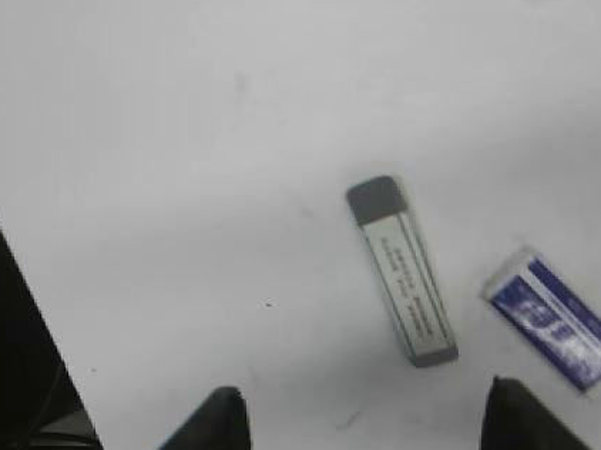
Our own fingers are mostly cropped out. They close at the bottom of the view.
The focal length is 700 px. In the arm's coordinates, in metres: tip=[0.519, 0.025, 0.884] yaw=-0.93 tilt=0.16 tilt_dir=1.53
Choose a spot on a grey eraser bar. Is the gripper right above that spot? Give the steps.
Grey eraser bar: at (402, 271)
Where the gripper would land: (401, 274)
Gap right in the image ≈ 0.001 m
Gap up in the image ≈ 0.001 m
Image right, in the arm's axes = (cos(yaw), sin(yaw)) = (cos(-0.93), sin(-0.93)) = (0.598, -0.802)
Image up, in the arm's axes = (-sin(yaw), cos(yaw)) = (0.802, 0.598)
Move = gap right × image right + gap up × image up = 0.001 × (0.598, -0.802) + 0.001 × (0.802, 0.598) = (0.001, 0.000) m
Goal = tip + move = (0.519, 0.025) + (0.001, 0.000) = (0.520, 0.025) m
Length of the move = √(0.001² + 0.000²) = 0.001 m
Lined up (within 0.02 m)? 0.001 < 0.02, so yes
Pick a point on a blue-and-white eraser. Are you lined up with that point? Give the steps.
Blue-and-white eraser: at (558, 322)
Where the gripper would land: (401, 274)
Gap right in the image ≈ 0.048 m
Gap up in the image ≈ -0.014 m
Image right, in the arm's axes = (cos(yaw), sin(yaw)) = (cos(-0.93), sin(-0.93)) = (0.598, -0.802)
Image up, in the arm's axes = (-sin(yaw), cos(yaw)) = (0.802, 0.598)
Move = gap right × image right + gap up × image up = 0.048 × (0.598, -0.802) + (-0.014) × (0.802, 0.598) = (0.017, -0.047) m
Goal = tip + move = (0.519, 0.025) + (0.017, -0.047) = (0.536, -0.022) m
Length of the move = √(0.017² + (-0.047)²) = 0.050 m
Lined up (within 0.02 m)? 0.050 ≥ 0.02, so no
